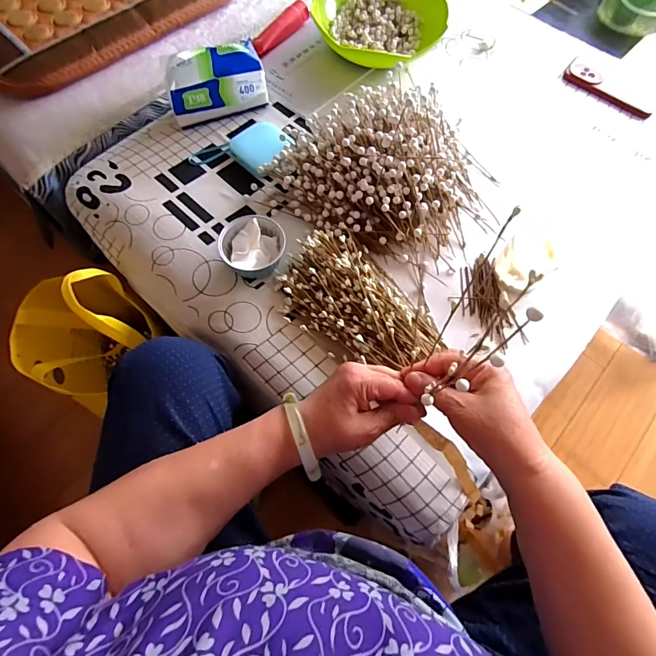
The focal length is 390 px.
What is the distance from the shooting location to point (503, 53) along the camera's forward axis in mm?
693

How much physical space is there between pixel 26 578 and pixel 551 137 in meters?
0.82

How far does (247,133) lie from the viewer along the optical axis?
0.58 meters

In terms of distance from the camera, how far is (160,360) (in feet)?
1.31

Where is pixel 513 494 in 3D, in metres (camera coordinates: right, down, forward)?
(0.140, 0.123, 0.310)

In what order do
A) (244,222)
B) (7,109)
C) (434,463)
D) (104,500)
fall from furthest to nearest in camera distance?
(7,109) → (244,222) → (434,463) → (104,500)

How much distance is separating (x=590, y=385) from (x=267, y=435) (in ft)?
2.77

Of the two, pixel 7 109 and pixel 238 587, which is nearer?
pixel 238 587

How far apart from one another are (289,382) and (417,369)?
16.5cm

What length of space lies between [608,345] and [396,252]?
722 millimetres

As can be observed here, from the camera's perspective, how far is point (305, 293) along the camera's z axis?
18.86 inches

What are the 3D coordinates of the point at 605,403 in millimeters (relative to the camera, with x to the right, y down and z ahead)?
(610, 159, 881)

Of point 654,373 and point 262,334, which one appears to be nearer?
point 262,334

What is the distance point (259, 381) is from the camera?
1.545 feet

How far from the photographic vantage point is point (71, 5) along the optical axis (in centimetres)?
62.6

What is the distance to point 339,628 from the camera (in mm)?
226

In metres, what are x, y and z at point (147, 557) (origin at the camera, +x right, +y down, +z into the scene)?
(-0.136, 0.169, 0.313)

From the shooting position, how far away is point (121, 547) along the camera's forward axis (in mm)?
309

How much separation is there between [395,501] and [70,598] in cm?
29.1

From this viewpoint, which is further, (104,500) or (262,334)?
(262,334)

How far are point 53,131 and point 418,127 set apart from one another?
0.55 meters

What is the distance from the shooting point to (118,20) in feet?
2.01

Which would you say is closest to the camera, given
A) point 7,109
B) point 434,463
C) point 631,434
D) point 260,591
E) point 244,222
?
point 260,591
